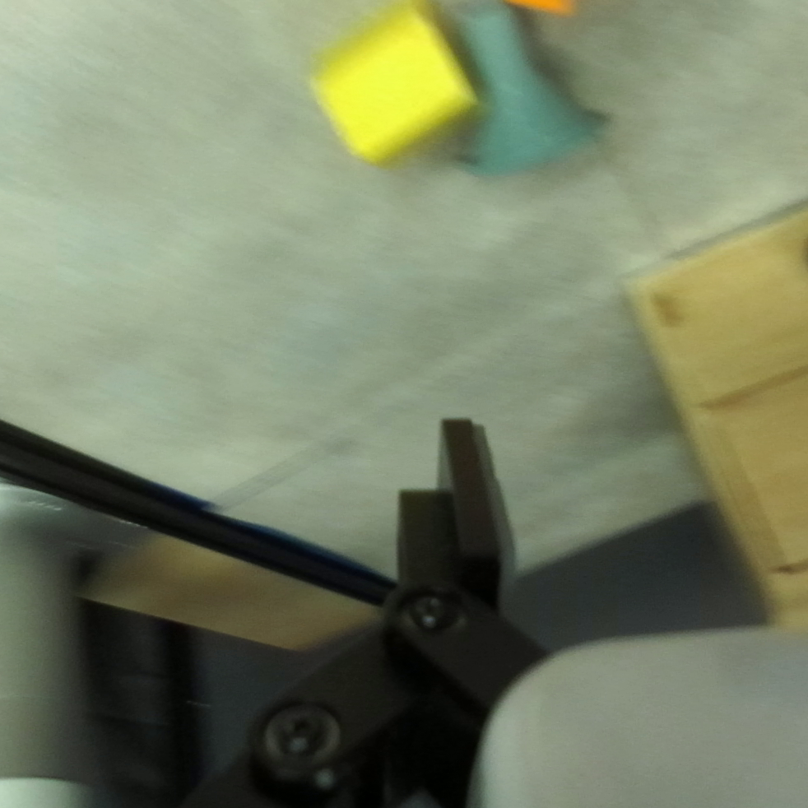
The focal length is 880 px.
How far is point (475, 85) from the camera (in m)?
0.289
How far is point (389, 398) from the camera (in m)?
0.479
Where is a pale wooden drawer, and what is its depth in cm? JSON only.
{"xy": [745, 307], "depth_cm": 38.7}
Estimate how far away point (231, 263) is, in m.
0.368
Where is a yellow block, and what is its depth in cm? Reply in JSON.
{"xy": [393, 88], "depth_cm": 26.8}
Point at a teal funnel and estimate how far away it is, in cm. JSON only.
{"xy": [536, 127], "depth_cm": 28.8}
